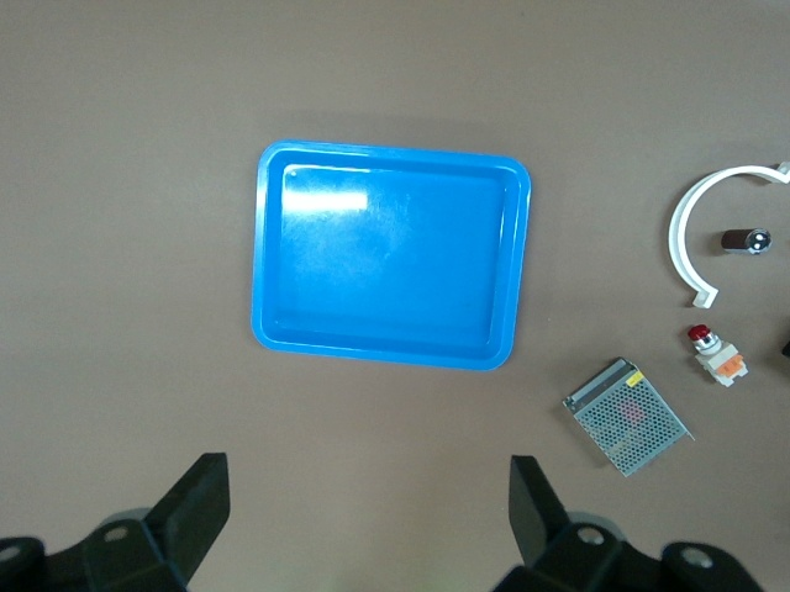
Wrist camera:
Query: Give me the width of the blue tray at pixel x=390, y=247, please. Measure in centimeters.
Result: approx. 33.1cm
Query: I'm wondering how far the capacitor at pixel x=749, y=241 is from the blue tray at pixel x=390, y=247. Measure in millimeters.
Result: approx. 422mm
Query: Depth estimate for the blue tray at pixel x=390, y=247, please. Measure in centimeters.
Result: approx. 61.5cm
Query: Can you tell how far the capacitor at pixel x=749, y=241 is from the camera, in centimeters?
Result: approx. 54.9cm
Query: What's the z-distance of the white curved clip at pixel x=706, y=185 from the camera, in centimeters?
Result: approx. 57.1cm
